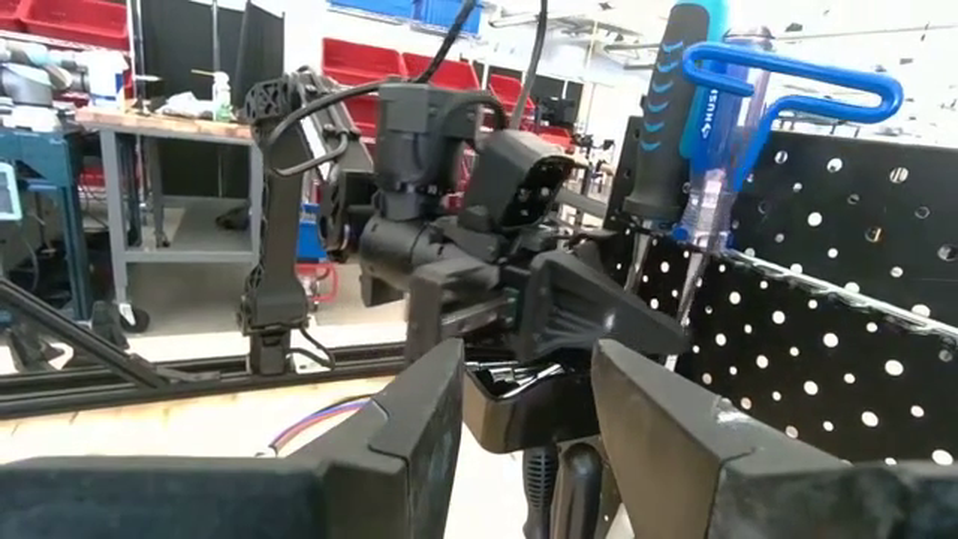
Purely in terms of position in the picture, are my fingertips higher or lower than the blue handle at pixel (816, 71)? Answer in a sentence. In the picture, the fingertips appear lower than the blue handle at pixel (816, 71).
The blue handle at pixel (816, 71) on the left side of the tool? No
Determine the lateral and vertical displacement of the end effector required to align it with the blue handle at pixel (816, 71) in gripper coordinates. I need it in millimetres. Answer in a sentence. To line the gripper up with the blue handle at pixel (816, 71) in its own frame, it should move 145 millimetres right and 65 millimetres up.
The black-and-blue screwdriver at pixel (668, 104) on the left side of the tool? No
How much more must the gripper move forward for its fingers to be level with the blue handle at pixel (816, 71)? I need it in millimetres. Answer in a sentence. Along where the gripper points, the separation between its tips and the blue handle at pixel (816, 71) is 144 millimetres.
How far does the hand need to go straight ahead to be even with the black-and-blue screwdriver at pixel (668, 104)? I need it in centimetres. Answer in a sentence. The forward distance from the fingertips along the gripper's pointing direction to the black-and-blue screwdriver at pixel (668, 104) is 18.4 centimetres.
